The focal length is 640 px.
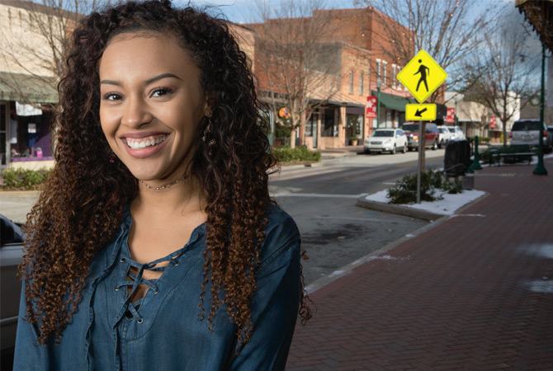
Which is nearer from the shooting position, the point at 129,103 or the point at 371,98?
the point at 129,103

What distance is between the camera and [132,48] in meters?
1.74

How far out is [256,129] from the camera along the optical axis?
194 cm

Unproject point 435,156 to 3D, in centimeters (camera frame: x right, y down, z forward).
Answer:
(960, -177, 3844)

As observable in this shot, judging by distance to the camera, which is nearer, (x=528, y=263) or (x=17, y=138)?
(x=528, y=263)

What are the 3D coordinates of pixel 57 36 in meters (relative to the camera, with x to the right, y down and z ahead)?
(-6.12, -4.16, 17.78)

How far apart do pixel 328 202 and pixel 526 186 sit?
22.2 ft

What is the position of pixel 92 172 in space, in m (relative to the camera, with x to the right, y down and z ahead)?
(-0.58, -0.04, 2.00)

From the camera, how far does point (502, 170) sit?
26.2 m

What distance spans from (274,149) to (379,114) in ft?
78.9

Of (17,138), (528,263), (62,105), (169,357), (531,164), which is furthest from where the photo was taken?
(531,164)

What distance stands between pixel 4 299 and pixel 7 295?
3cm

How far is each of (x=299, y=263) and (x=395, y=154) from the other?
40079mm

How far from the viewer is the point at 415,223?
1240 cm

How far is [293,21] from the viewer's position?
28.6m

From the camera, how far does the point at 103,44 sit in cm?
183

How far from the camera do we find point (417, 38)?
19.3m

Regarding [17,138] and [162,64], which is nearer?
[162,64]

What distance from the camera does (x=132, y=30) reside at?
178 centimetres

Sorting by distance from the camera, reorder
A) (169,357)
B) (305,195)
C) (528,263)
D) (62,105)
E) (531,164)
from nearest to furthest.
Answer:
(169,357) → (62,105) → (528,263) → (305,195) → (531,164)

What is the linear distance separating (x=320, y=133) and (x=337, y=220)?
32636mm

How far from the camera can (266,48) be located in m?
28.2

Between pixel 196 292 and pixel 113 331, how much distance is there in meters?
0.25
